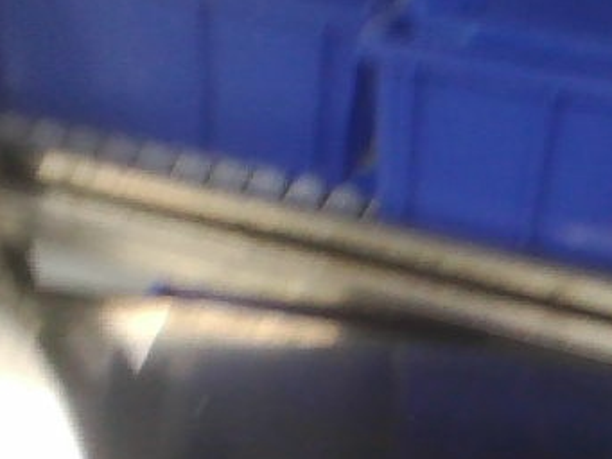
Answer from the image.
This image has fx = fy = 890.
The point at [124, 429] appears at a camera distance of 58 centimetres.
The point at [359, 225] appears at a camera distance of 68 centimetres.
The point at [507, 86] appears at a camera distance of 60 centimetres.
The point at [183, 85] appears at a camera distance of 77 centimetres.
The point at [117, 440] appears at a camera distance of 57 centimetres.
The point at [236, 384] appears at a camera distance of 61 centimetres.
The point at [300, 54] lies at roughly 72 centimetres from the camera.
